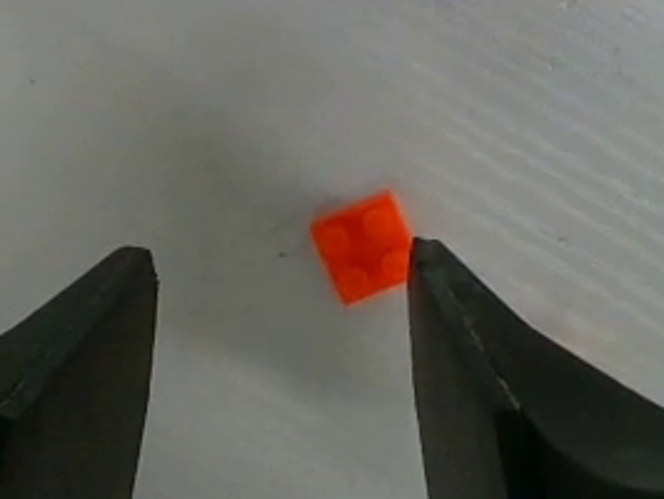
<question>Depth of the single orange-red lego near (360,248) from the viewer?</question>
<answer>0.18 m or so.</answer>
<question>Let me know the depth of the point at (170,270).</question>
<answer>It's about 0.18 m away.</answer>
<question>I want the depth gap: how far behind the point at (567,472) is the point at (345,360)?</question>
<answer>Around 0.12 m deeper.</answer>
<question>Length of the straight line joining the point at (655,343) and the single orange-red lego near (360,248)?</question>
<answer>Straight line: 0.05 m.</answer>
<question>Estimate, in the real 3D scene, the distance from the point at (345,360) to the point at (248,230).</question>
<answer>Around 0.03 m.</answer>
